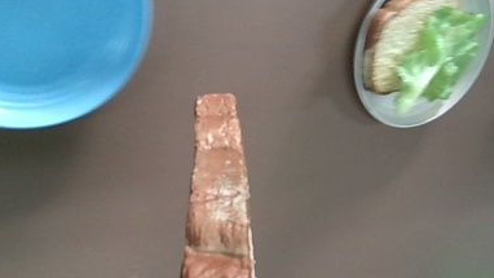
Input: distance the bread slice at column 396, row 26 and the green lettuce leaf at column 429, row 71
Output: approx 3.1 in
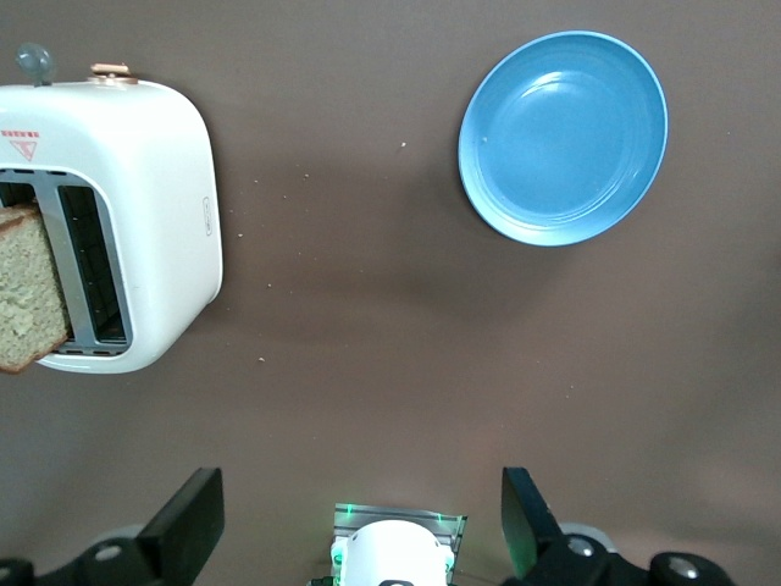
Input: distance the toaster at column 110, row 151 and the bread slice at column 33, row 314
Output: approx 5.3 in
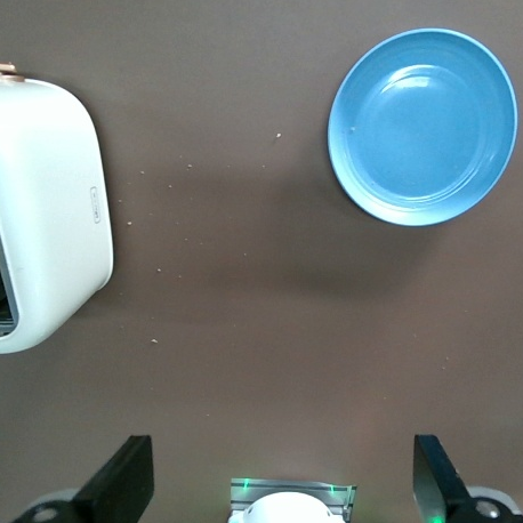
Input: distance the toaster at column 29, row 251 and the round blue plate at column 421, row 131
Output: approx 15.4 in
